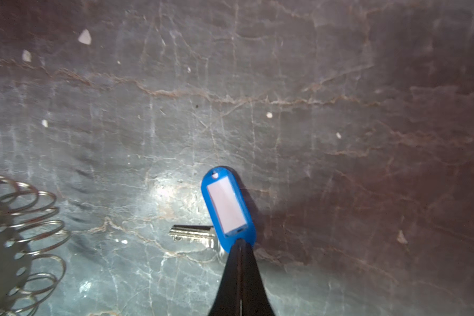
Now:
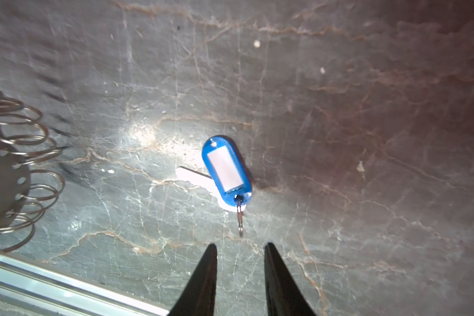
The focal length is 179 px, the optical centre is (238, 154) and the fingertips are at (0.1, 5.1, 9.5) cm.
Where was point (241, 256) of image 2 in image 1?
out of view
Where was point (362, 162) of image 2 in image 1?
[402, 232]
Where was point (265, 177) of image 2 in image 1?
[288, 250]
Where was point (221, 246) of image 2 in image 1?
out of view
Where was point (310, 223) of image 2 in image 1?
[350, 310]
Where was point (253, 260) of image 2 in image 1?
out of view
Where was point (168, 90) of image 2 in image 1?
[186, 160]
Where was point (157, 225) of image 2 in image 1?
[166, 306]
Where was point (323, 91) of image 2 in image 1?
[342, 156]
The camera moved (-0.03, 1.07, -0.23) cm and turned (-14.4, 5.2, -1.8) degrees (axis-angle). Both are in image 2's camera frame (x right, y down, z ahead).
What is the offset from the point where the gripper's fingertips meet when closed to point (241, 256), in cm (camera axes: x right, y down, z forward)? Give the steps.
Same point in image 1: out of view, so can't triangulate
Estimated depth ≈ 14.6 cm
Right of the camera ≈ 0.3 cm
Down from the camera ≈ 7.8 cm
From the fingertips = (right, down, depth) - fingertips = (0.3, 7.8, 14.6) - (0.1, 5.1, 9.5) = (0.2, 2.7, 5.1) cm
Between the fingers? no
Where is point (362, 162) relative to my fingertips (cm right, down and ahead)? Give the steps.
Same point in image 1: (402, 232)
Lens distortion: small, but non-square pixels can throw off triangulation
Estimated depth ≈ 11.3 cm
Right of the camera = (x - centre x) × depth / focal length = (362 - 238) × 11.3 / 179 = 7.8 cm
Down from the camera = (y - centre y) × depth / focal length = (162 - 154) × 11.3 / 179 = 0.5 cm
From the fingertips = (right, down, depth) - fingertips = (7.8, 0.5, 11.3) - (0.1, 5.1, 9.5) = (7.7, -4.6, 1.8) cm
Between the fingers? no
